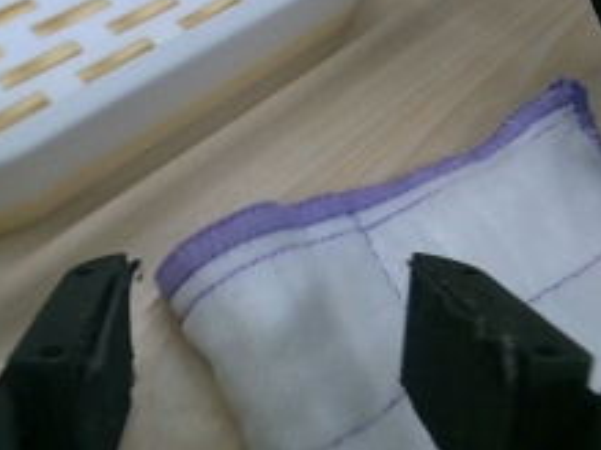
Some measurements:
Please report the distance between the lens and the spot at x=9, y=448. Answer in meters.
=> ~0.056 m.
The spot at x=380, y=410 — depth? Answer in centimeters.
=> ~10.2 cm.
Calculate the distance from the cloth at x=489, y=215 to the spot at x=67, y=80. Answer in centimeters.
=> ~10.8 cm.
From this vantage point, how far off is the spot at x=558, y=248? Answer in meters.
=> ~0.153 m.
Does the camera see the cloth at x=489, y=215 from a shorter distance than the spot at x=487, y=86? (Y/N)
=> Y.
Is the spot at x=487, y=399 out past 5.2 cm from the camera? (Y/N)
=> Y.
